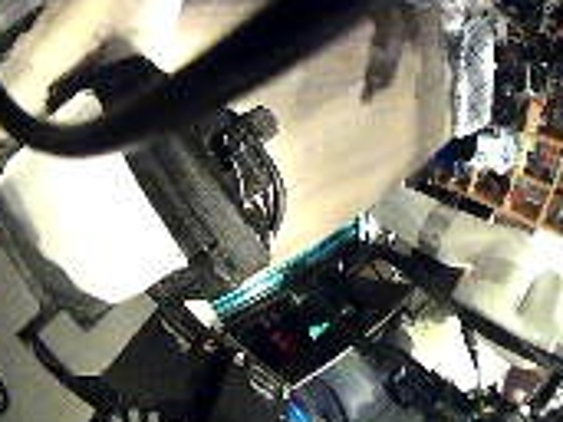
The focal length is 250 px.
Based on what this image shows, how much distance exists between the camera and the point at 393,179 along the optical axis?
1.146ft

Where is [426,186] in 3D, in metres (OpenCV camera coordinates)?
(1.421, -0.166, 2.274)

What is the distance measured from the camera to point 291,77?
7.15 inches

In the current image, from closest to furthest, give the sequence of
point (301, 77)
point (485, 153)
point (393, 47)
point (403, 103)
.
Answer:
point (301, 77)
point (393, 47)
point (403, 103)
point (485, 153)

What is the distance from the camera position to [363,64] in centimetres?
21.6

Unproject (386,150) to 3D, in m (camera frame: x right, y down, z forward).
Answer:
(0.139, -0.073, 0.306)

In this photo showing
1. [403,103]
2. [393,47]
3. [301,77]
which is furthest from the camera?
[403,103]

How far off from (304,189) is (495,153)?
5.248ft

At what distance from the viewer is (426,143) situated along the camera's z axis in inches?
14.41

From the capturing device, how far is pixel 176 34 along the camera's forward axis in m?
0.12

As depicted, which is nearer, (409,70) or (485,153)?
(409,70)

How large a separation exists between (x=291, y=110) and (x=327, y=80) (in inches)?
1.85

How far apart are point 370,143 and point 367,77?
0.08 metres

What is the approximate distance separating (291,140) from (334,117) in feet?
0.17

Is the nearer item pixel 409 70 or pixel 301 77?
pixel 301 77

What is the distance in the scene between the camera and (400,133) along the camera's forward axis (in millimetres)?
308

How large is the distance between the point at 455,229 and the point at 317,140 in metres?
0.31

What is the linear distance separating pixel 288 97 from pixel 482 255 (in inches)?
15.41

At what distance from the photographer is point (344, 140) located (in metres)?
0.25

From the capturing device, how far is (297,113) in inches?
8.02

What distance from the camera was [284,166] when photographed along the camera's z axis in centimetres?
22.6

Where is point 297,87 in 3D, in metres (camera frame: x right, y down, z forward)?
(0.015, -0.101, 0.190)
